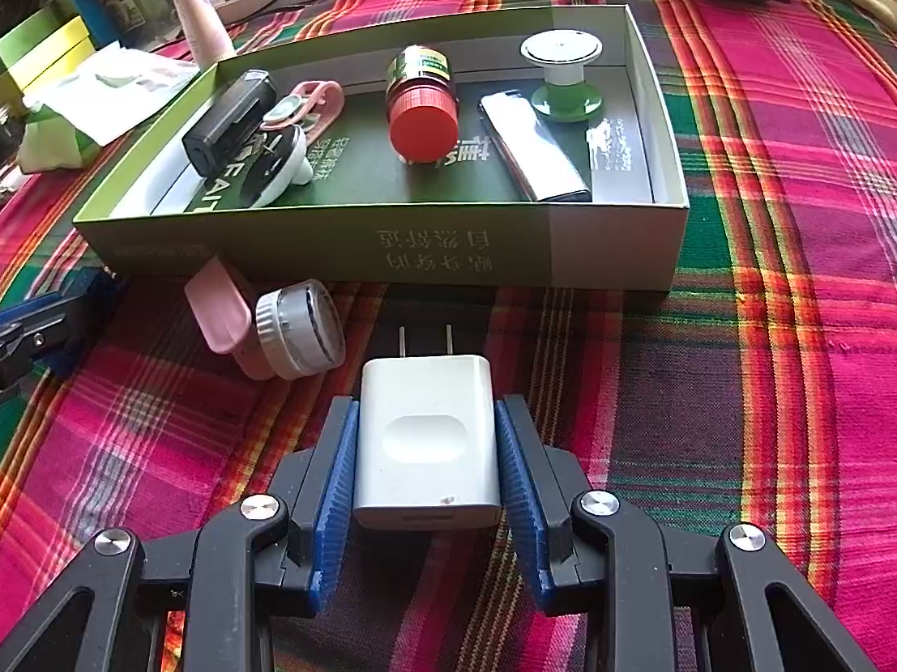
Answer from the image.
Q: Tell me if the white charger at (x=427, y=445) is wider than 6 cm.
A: No
